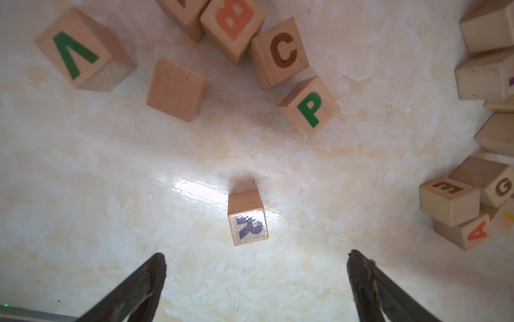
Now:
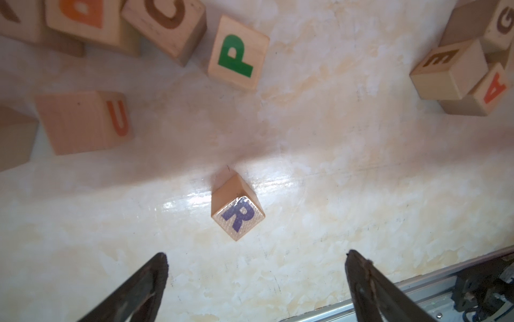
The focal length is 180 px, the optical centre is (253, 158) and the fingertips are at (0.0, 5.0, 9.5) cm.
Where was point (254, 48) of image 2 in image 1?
[326, 110]
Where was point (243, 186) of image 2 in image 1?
[262, 204]
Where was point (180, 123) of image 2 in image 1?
[237, 127]
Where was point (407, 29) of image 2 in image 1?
[431, 152]
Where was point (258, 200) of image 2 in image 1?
[264, 221]
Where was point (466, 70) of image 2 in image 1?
[463, 207]
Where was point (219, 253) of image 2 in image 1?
[206, 248]
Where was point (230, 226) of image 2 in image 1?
[237, 230]
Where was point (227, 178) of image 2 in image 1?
[248, 189]
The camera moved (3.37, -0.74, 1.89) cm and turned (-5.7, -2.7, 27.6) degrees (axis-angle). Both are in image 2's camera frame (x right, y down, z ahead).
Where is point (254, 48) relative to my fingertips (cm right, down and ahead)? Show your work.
Same point in image 1: (326, 110)
Lens distortion: small
Without the rotation = (326, 110) rotated by (5.7, 2.7, -27.6) degrees = (302, 57)
Disparity in x = 302 − 254 = 48 px
Pixels from centre = 302 − 253 = 49 px
Depth = (focal length × move right − pixels from centre × move ahead) / disparity = (180 × 3.37 − 49 × 1.89) / 48 = (606.6 − 92.61) / 48 = 513.99 / 48 = 10.7 cm
Right of the camera ≈ 0.0 cm
Down from the camera ≈ -6.1 cm
From the fingertips = (right, down, depth) − fingertips = (0.0, -6.1, 10.7) − (0.0, 5.0, 9.5) = (0.0, -11.1, 1.2) cm
Would the fingertips close on that exact spot? no
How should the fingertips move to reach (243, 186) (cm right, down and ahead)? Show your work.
Same point in image 1: (262, 204)
Lens distortion: small
Without the rotation = (262, 204) rotated by (5.7, 2.7, -27.6) degrees = (286, 175)
Disparity in x = 286 − 243 = 43 px
Pixels from centre = 286 − 253 = 33 px
Depth = (focal length × move right − pixels from centre × move ahead) / disparity = (180 × 3.37 − 33 × 1.89) / 43 = (606.6 − 62.37) / 43 = 544.23 / 43 = 12.7 cm
Right of the camera = (x − centre x) × depth / focal length = (243 − 253) × 12.7 / 180 = -0.7 cm
Down from the camera = (y − centre y) × depth / focal length = (186 − 158) × 12.7 / 180 = 2.0 cm
From the fingertips = (right, down, depth) − fingertips = (-0.7, 2.0, 12.7) − (0.0, 5.0, 9.5) = (-0.7, -3.0, 3.2) cm
Would the fingertips close on that exact spot? no
